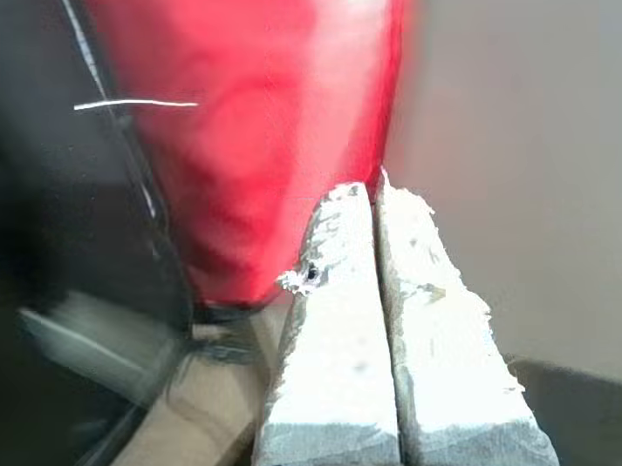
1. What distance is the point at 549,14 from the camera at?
Roughly 29.4 cm.
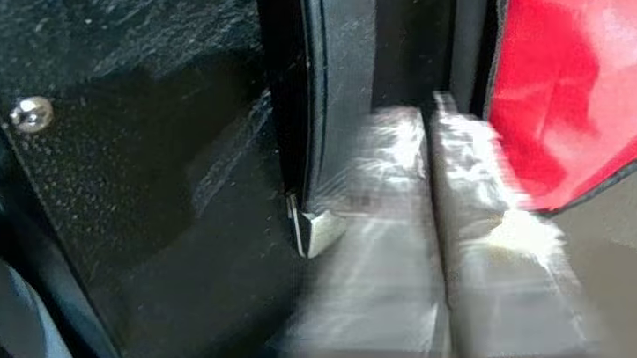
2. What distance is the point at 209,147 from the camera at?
Roughly 16.0 cm.
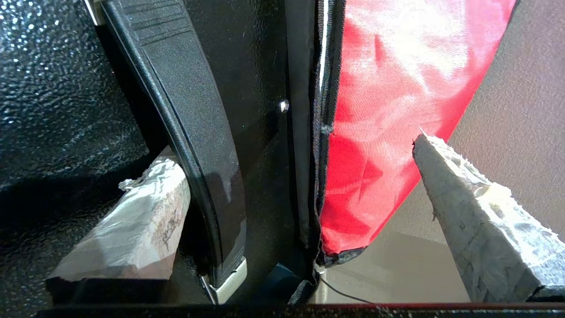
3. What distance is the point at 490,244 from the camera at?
Roughly 7.5 cm.
